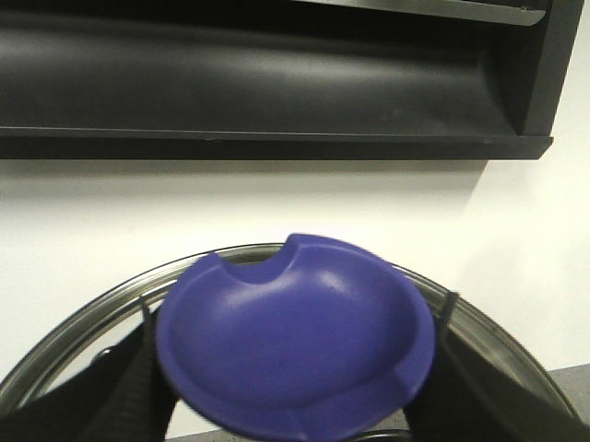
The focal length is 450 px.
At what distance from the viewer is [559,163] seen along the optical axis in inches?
21.07

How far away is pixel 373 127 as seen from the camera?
40.4 centimetres

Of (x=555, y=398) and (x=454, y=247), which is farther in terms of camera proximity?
(x=454, y=247)

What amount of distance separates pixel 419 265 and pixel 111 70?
371 mm

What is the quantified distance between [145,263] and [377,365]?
1.199ft

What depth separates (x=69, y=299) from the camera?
40.7 centimetres

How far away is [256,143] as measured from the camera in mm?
356

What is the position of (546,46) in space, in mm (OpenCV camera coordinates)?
(227, -140, 413)

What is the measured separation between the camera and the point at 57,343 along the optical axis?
184 millimetres

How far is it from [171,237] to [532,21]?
14.92 inches

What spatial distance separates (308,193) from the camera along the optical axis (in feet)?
1.499

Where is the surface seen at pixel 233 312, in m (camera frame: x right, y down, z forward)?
(-0.014, 0.024, 0.099)

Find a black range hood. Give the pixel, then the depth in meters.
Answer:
[277, 82], 0.387 meters

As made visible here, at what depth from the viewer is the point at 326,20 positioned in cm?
40.6

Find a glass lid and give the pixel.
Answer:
(82, 313)

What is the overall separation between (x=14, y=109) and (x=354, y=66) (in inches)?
10.80

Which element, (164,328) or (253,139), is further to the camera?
(253,139)

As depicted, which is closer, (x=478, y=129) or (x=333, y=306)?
(x=333, y=306)

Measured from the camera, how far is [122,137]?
32.4 centimetres
